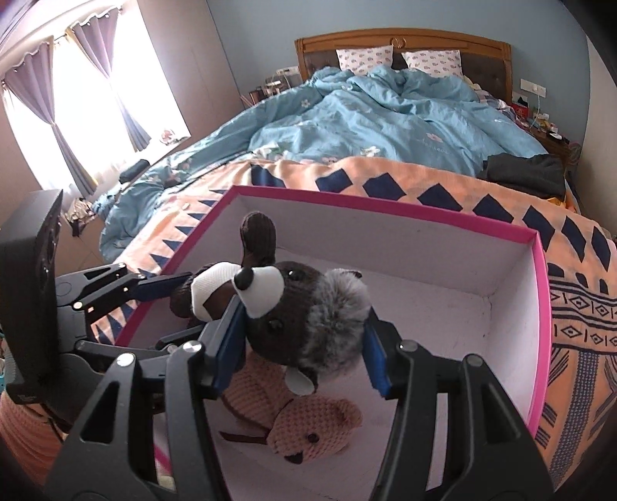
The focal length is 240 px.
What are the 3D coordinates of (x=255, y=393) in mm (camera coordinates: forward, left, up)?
(144, 32, -109)

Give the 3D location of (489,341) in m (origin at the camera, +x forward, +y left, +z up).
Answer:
(0.154, -0.178, -0.094)

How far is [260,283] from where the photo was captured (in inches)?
4.05

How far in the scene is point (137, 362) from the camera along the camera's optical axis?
64mm

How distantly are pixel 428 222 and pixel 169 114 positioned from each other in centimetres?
259.0

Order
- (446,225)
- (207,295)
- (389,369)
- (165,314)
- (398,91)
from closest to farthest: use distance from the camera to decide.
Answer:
1. (389,369)
2. (207,295)
3. (446,225)
4. (165,314)
5. (398,91)

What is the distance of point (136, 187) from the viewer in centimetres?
82.3

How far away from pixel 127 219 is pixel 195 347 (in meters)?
0.94

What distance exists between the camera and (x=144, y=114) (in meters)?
1.73

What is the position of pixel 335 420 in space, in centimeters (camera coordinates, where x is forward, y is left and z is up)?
(12.0, -2.3, -11.6)

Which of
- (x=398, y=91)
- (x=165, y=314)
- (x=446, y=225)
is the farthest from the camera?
(x=398, y=91)

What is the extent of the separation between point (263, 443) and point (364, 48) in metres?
2.05

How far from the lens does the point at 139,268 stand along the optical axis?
369mm

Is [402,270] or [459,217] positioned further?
[402,270]

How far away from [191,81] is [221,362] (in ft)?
8.64

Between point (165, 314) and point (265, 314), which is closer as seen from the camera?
point (265, 314)

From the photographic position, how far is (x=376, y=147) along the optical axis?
61.9 centimetres

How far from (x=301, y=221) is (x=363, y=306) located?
14.4 centimetres

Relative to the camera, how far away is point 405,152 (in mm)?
569

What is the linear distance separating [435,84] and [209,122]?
7.080ft

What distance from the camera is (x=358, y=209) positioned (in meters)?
0.19

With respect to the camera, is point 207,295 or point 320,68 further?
point 320,68

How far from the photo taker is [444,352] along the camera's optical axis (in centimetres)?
17.0
